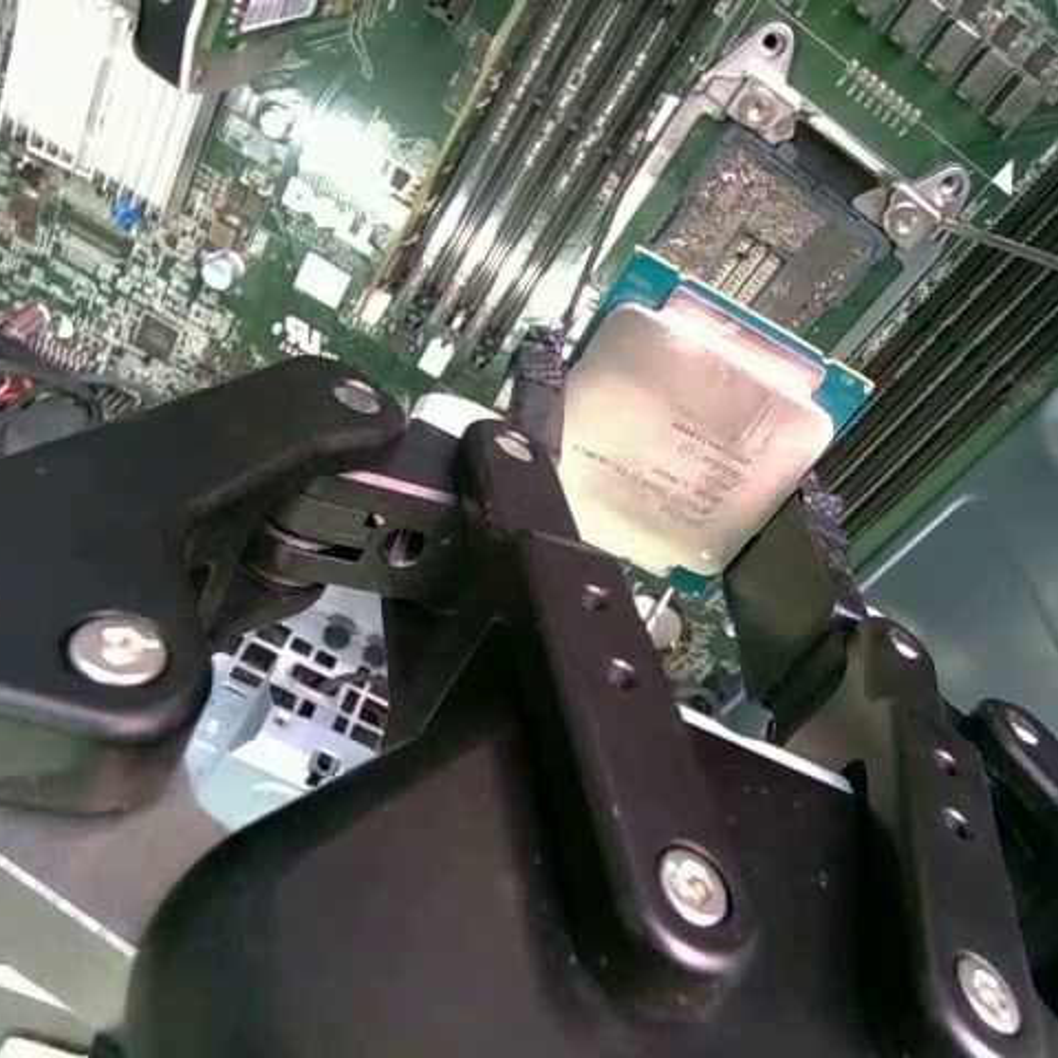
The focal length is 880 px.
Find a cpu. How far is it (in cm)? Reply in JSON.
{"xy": [699, 430], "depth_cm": 14.2}
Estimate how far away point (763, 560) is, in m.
0.150
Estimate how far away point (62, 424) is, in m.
0.281
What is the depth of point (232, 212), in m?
0.236
